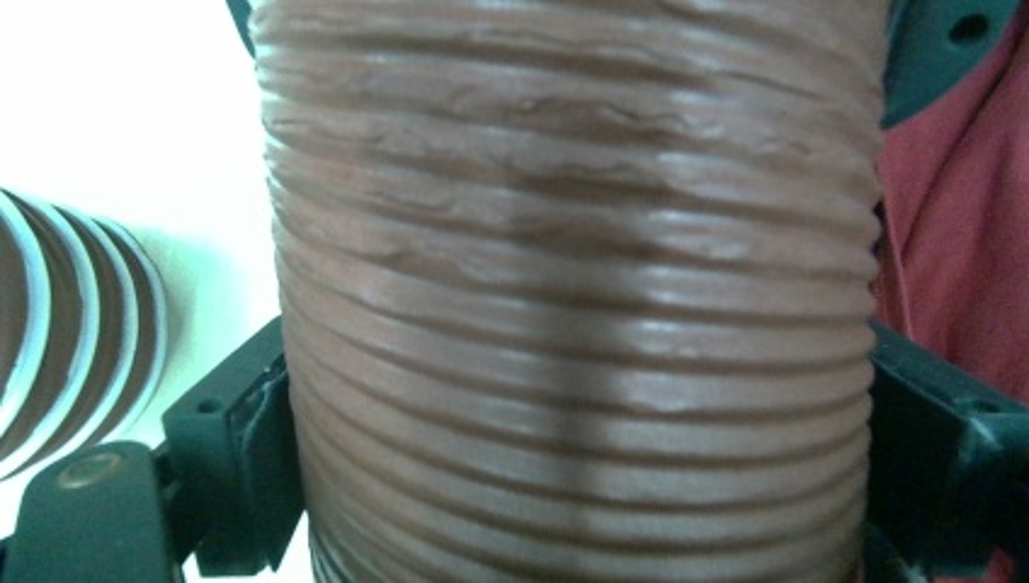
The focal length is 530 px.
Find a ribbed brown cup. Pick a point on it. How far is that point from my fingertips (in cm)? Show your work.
Where the fingertips would meet: at (559, 326), depth ≈ 11.4 cm
Ribbed brown cup: at (573, 178), depth ≈ 4.5 cm
Forward = object depth - fingertip depth = 4.5 - 11.4 = -6.9 cm
Right of the fingertips ≈ -0.5 cm
Down from the fingertips ≈ -1.7 cm
Distance = sqrt(forward^2 + right^2 + down^2) = sqrt((-6.9)^2 + (-0.5)^2 + (-1.7)^2) = 7.1 cm
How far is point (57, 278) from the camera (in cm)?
13.5
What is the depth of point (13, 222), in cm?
12.8
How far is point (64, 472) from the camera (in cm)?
5.9
